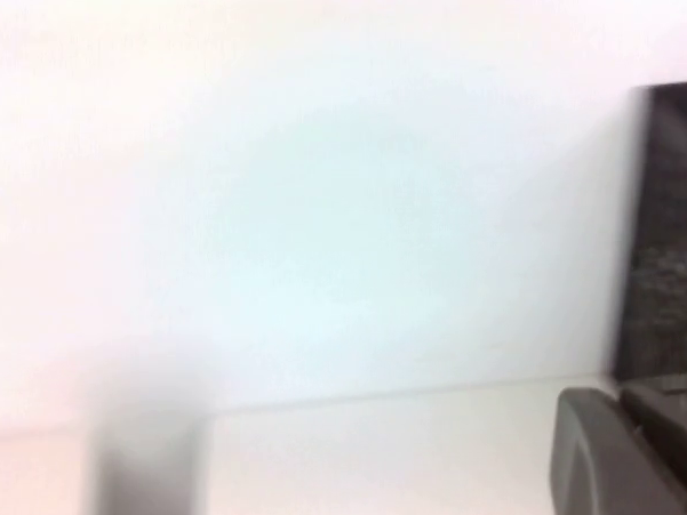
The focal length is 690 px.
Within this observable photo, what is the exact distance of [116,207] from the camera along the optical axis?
535mm

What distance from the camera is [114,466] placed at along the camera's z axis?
658mm

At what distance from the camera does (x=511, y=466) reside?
58.9 cm

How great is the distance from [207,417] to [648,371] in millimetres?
400

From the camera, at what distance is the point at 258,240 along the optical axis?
1.836 ft

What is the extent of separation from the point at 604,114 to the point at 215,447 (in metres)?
0.432

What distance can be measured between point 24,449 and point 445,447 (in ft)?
1.265

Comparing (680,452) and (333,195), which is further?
(333,195)

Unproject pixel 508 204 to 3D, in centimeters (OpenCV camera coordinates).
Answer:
(13.3, -4.3, 56.1)

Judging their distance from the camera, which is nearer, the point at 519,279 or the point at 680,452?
the point at 680,452

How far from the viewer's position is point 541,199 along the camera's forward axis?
56.1cm

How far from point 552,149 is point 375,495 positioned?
314 millimetres

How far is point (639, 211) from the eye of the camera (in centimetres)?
56.9

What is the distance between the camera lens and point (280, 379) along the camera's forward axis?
0.636 metres

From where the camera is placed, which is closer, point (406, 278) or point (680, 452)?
point (680, 452)

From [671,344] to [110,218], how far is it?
46.4cm

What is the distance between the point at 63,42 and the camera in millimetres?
471

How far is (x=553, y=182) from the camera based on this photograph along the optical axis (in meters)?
0.554

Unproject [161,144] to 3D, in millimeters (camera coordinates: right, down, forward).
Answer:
(-135, -84, 512)

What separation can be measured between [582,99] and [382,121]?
0.150 meters

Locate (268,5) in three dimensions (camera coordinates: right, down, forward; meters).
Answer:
(-0.051, -0.171, 0.470)
